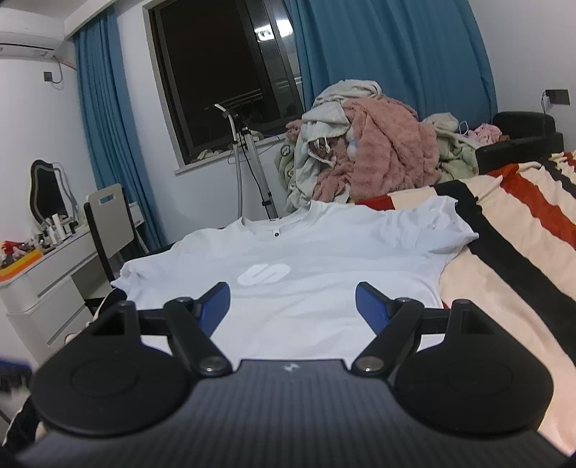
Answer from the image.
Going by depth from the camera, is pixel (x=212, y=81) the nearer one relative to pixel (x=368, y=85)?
No
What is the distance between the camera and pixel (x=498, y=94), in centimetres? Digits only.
133.4
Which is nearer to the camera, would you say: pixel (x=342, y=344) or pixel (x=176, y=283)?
pixel (x=342, y=344)
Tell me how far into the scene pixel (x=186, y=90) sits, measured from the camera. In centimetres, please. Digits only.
168.1
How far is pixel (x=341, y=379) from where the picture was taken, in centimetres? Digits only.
5.1
